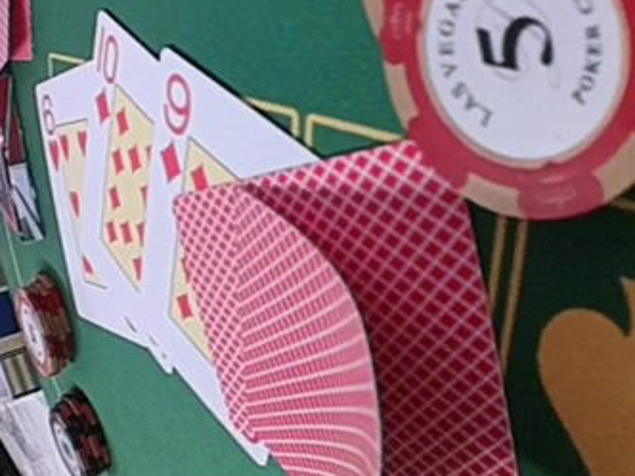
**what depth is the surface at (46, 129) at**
around 8.9 inches

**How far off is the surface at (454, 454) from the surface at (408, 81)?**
around 2.6 inches

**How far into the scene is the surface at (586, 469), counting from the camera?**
around 3.6 inches

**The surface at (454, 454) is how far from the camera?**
around 4.3 inches

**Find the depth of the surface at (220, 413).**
around 6.8 inches

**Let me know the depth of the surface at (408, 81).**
around 3.2 inches

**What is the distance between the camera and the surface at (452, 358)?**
around 4.1 inches

